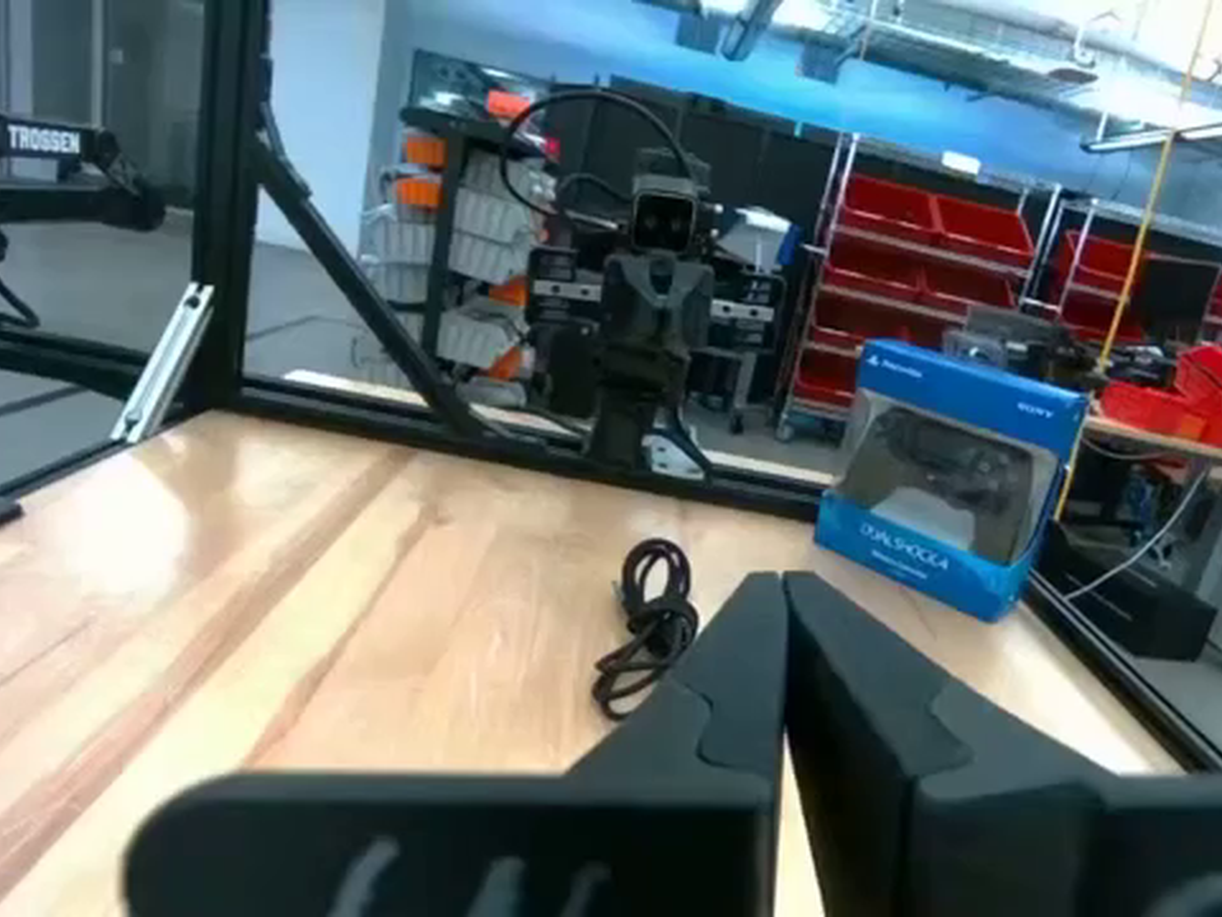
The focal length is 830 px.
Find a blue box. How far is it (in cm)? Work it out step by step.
Location: (961, 431)
Endpoints: (907, 585), (980, 365)
Span in the image = √((980 − 907)² + (585 − 365)²) = 232 px
True span ≈ 18.4 cm
Depth = focal length × true span / span in the image = 830 × 18.4 / 232 = 65.8 cm
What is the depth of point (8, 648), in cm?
36.6
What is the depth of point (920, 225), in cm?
374.0
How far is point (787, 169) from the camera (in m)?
3.856
